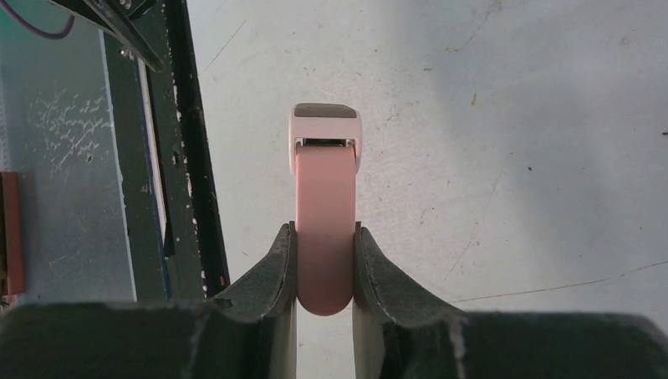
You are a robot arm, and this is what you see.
Pixel (x=28, y=181) vs pixel (x=424, y=285): is the first one farther from the camera? Write 1 for yes and 0 for no.
=> 1
Who is nearer to the camera, pixel (x=639, y=191) or pixel (x=62, y=58)?
=> pixel (x=639, y=191)
From the camera's point of view, is pixel (x=68, y=120) or pixel (x=45, y=314) farther away?
=> pixel (x=68, y=120)
Please tell me the depth of pixel (x=95, y=155) as seen from the camera. (Unit: mm) Number only.
=> 456
Can you estimate how far pixel (x=639, y=191) is from pixel (x=45, y=314) in mm? Number only.
=> 236
